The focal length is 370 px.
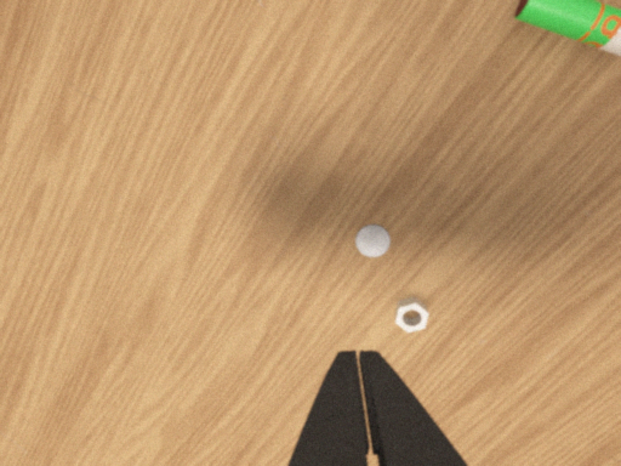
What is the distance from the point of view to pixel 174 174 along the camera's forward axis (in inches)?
8.17

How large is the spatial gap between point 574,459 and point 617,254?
0.135 meters

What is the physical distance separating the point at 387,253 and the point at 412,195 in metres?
0.034

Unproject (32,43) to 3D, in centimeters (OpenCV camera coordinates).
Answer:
(-14.5, -9.9, 19.6)

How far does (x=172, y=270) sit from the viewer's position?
0.227m

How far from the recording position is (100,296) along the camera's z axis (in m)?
0.241

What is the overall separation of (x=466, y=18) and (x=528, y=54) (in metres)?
0.032

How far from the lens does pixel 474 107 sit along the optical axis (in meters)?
0.176

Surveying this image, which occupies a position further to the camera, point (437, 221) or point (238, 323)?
point (238, 323)

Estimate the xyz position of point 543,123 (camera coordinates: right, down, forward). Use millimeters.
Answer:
(109, -51, 174)

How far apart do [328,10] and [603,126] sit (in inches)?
5.38

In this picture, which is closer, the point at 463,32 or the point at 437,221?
the point at 463,32

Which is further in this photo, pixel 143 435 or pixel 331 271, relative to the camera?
pixel 143 435

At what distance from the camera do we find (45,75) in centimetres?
20.0

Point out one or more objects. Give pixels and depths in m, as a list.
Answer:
- nut [415,320]: 0.211 m
- coin [372,240]: 0.201 m
- battery [575,21]: 0.149 m

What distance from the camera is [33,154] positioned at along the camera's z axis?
0.708ft

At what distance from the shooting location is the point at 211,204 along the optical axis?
0.210m

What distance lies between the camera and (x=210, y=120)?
0.195 meters
